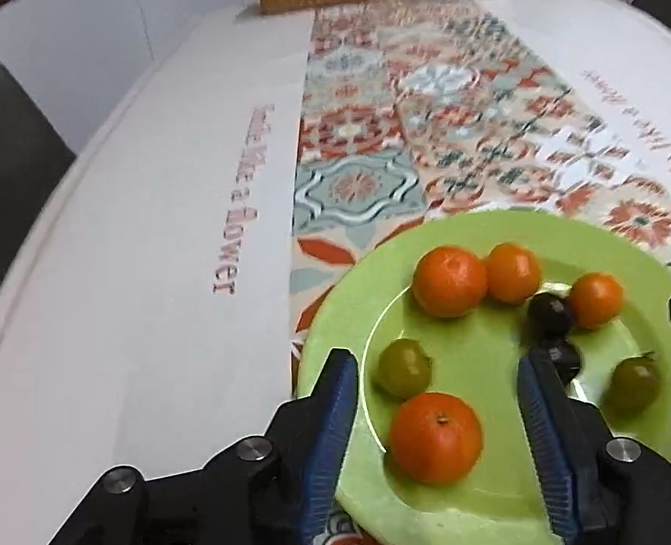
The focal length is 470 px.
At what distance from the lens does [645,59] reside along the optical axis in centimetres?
47.8

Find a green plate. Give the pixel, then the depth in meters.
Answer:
[329, 327], 0.247 meters

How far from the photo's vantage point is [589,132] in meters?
0.369

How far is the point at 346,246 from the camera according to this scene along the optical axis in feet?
1.046

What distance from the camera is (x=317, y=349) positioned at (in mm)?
238

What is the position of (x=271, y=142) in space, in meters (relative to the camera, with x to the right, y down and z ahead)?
(-0.065, -0.123, 0.439)

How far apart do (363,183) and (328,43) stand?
36.8 cm

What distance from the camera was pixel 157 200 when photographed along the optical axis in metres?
0.407

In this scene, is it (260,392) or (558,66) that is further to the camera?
(558,66)

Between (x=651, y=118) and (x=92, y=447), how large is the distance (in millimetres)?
546

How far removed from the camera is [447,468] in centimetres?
17.5

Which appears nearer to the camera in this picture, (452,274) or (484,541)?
(484,541)

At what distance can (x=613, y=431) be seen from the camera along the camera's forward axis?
0.180 metres

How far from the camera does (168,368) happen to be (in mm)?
274

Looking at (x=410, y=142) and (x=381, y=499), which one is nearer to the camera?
(x=381, y=499)

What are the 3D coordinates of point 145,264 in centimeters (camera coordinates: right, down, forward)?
(-15.0, -0.5, 34.7)

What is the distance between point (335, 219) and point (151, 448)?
0.658 feet

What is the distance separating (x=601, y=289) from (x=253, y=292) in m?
0.211
